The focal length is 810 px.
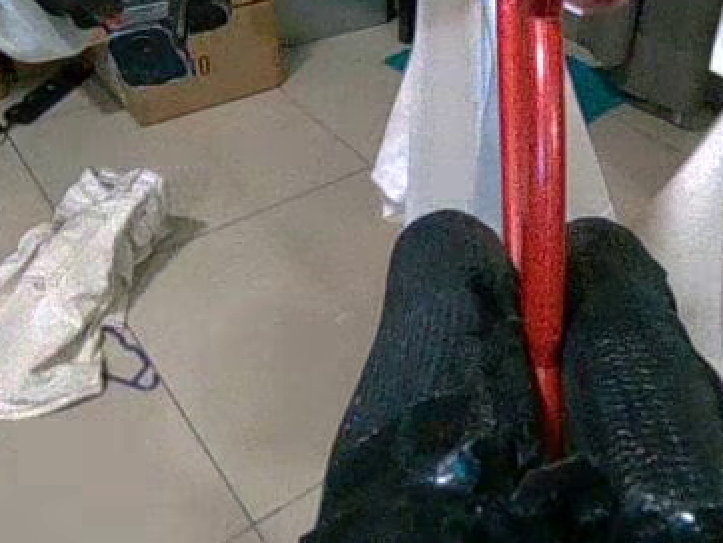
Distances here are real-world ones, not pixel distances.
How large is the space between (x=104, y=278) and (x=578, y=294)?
1155 mm

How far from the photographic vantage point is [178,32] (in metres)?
0.153

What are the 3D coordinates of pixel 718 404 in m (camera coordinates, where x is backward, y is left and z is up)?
(-0.067, -0.030, -0.011)

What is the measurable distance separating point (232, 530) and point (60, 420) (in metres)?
0.283

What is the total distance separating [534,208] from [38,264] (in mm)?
1228

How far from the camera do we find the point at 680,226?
0.527 metres

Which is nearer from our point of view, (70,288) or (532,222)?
(532,222)

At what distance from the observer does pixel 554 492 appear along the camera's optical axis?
61 millimetres

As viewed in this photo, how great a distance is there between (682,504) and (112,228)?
46.70 inches

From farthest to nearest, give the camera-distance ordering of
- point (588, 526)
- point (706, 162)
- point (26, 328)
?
point (26, 328)
point (706, 162)
point (588, 526)

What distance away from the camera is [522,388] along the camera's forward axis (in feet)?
0.220

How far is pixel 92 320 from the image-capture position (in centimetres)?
117.5

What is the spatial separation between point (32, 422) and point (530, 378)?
44.96 inches

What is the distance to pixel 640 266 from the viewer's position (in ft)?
0.260

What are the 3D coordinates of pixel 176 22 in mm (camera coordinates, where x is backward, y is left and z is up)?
(-152, 34, 46)

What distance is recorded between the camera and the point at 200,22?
0.624 ft

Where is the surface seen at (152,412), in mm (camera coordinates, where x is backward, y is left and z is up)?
(-1106, 262, -177)

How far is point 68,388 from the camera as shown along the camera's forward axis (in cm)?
113.0

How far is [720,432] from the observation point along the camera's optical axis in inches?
2.50

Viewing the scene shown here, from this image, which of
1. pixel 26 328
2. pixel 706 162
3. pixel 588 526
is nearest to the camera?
pixel 588 526

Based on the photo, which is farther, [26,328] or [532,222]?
[26,328]

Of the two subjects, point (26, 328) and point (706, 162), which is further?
point (26, 328)
